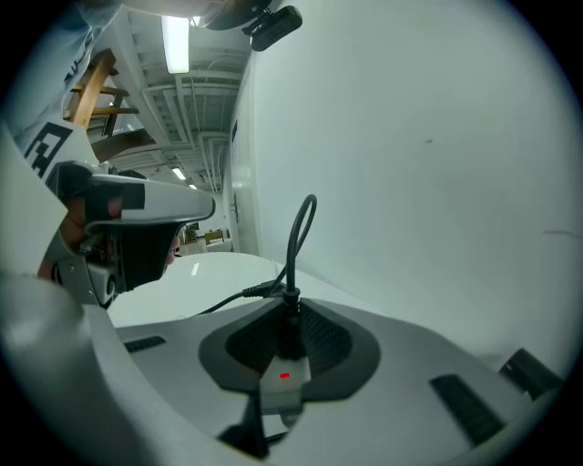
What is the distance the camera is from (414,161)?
0.388 ft

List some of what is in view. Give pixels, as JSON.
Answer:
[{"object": "black plug", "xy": [289, 332]}]

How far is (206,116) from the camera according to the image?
1.099 m

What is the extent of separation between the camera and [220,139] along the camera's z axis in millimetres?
1524
